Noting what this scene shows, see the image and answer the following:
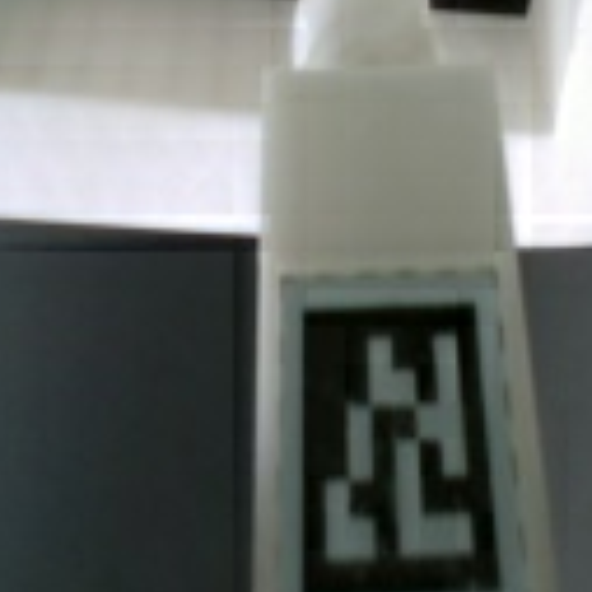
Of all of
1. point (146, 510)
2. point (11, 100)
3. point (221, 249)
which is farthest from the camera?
point (146, 510)

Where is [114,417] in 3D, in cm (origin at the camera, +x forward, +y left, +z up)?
(24.5, 5.9, -2.2)

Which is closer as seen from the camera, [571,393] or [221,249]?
[221,249]

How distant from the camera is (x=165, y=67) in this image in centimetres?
17.1

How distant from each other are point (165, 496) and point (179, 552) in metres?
0.019

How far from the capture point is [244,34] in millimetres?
177

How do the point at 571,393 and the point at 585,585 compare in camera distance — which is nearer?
the point at 571,393

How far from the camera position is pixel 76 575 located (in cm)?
27.8

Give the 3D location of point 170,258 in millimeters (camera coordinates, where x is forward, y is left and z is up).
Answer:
(219, 37, 6)

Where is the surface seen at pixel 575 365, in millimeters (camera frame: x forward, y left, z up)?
(236, -92, -13)

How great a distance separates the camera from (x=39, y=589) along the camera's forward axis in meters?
0.281

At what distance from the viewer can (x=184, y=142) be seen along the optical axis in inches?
6.65

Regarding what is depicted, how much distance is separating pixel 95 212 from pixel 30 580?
0.134 meters

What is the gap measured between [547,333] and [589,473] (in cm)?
4.7

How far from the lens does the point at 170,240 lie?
0.216 metres

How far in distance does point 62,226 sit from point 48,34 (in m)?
0.048

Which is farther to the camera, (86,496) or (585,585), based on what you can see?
(585,585)

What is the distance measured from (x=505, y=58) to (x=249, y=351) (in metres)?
0.097

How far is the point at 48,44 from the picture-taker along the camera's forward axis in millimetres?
172

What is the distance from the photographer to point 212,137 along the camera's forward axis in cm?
16.8

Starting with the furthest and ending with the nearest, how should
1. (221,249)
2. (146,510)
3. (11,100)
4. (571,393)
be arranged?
(146,510), (571,393), (221,249), (11,100)

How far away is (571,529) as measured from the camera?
27.0 cm

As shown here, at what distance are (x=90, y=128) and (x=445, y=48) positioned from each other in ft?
0.273
